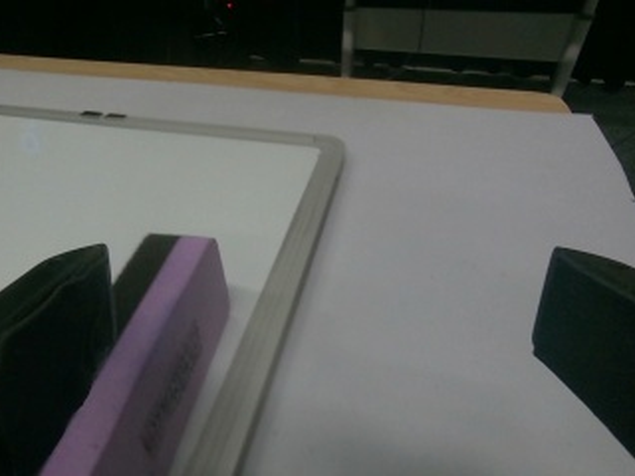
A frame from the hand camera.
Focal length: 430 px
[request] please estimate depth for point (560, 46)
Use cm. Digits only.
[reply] 149.4
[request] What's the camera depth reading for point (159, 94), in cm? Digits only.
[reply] 41.4
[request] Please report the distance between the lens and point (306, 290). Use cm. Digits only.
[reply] 22.4
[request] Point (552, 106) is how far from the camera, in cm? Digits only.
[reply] 45.5
